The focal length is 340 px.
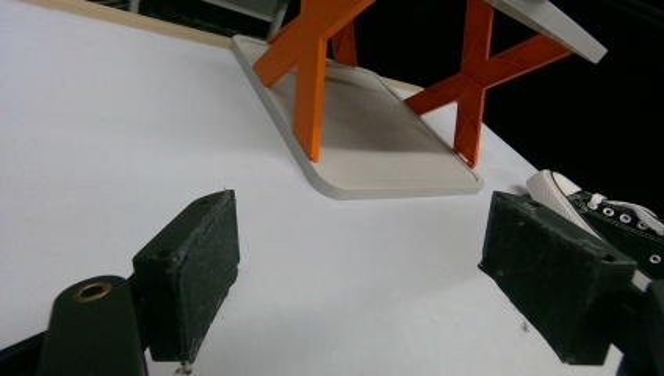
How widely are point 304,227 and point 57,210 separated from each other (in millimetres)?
131

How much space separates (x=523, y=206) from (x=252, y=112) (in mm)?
261

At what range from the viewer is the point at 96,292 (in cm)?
6.2

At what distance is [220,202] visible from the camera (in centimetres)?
8.7

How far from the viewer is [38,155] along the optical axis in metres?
0.178

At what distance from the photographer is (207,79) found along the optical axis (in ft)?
1.028

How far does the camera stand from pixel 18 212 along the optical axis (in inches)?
5.98

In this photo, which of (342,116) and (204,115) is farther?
(342,116)

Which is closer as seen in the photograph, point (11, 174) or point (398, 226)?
point (11, 174)

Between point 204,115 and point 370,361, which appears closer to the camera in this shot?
point 370,361

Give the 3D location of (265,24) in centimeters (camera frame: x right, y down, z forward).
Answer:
(-46.3, -113.6, 234.4)

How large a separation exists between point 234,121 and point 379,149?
0.146 metres

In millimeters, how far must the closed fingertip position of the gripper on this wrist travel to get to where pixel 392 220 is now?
171

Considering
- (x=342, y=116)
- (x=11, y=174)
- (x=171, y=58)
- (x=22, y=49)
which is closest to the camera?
(x=11, y=174)

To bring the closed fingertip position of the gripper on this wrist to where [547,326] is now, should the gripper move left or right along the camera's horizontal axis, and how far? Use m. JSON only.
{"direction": "right", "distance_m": 0.040}

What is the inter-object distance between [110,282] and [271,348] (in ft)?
0.363

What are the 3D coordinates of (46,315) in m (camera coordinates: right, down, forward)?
(-0.109, 0.048, 0.128)

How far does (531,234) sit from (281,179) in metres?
0.193

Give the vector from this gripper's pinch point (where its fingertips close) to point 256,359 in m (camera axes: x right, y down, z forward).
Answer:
(-0.043, 0.069, 0.037)

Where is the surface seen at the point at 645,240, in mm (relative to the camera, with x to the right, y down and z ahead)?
(344, 57, 370)

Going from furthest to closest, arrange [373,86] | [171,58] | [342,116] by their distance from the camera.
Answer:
1. [373,86]
2. [342,116]
3. [171,58]

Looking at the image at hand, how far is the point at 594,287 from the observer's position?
2.66 inches

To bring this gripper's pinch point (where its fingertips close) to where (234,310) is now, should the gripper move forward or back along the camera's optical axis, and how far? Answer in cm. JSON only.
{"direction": "forward", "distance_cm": 4.9}

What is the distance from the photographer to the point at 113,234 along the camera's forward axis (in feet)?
0.539

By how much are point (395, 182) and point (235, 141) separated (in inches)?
5.63

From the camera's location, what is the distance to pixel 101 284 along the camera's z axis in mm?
62

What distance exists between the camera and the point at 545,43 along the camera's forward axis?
351 mm
